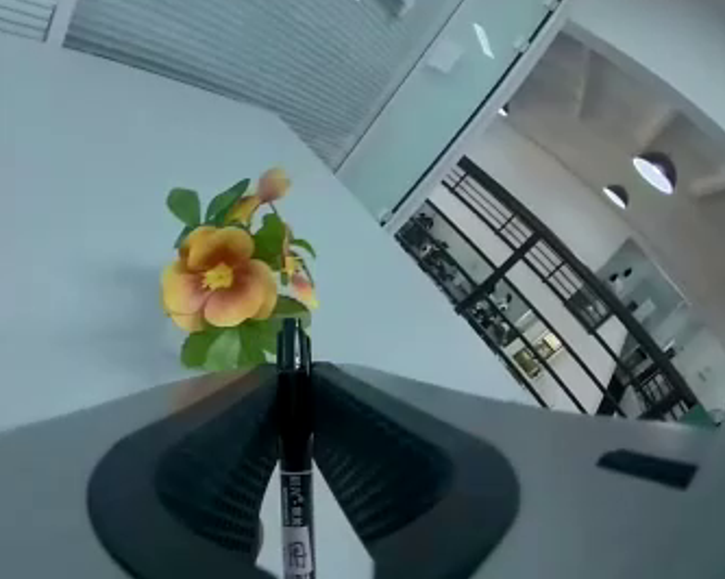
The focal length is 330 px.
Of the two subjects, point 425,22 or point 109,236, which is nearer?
point 109,236

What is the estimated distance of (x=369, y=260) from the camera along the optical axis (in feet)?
1.871

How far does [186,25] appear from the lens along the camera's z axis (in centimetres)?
47.6

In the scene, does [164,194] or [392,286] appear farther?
[392,286]

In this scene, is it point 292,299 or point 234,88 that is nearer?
point 292,299

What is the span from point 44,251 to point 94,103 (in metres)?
0.301

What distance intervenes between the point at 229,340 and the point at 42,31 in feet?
2.239

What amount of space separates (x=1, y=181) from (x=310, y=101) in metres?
0.921

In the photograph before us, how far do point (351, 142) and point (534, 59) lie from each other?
1451 millimetres

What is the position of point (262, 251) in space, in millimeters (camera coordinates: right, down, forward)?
(-53, -19, 167)

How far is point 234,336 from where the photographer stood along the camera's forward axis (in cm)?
17.6

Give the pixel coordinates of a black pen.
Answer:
[295, 495]

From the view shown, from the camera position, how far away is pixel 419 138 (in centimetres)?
199.9

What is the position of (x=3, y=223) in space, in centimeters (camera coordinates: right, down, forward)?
(-28.1, -3.4, 16.2)

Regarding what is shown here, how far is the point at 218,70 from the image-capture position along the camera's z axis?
2.040ft

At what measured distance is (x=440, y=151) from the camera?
200.7cm

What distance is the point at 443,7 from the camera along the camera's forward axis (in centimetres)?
91.5

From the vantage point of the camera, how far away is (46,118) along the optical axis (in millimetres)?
239
